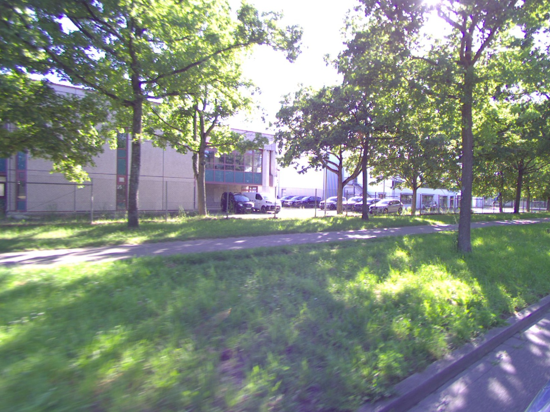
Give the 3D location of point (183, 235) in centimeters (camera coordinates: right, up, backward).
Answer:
(-269, -82, -1032)

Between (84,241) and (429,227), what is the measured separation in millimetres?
13577

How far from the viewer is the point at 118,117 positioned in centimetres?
1660

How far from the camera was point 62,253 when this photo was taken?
291 inches

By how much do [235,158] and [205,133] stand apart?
1840 centimetres

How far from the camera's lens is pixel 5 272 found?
505 centimetres

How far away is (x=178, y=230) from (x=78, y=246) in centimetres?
333

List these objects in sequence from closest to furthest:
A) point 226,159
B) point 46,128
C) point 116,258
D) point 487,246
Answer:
point 116,258
point 487,246
point 46,128
point 226,159

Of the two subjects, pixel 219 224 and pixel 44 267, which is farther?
pixel 219 224

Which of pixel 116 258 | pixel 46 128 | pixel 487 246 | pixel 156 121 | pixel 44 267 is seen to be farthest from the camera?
pixel 156 121

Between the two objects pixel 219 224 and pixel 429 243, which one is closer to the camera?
pixel 429 243

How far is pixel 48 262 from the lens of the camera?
6496 millimetres

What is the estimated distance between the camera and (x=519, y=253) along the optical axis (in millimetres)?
8742

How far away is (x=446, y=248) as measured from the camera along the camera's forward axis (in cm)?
914

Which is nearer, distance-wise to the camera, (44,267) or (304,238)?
(44,267)

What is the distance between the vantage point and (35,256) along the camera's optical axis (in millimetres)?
7022

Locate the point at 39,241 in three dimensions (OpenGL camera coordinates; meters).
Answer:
(-5.40, -0.79, -8.17)

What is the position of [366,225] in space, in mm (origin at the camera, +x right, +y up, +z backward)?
(4001, -801, -15202)

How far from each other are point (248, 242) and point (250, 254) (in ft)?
6.85

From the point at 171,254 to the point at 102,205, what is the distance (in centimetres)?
1916

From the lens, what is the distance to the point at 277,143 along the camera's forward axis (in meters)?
21.8

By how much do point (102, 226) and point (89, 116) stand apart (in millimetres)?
4651

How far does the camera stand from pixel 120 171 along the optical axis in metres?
24.5
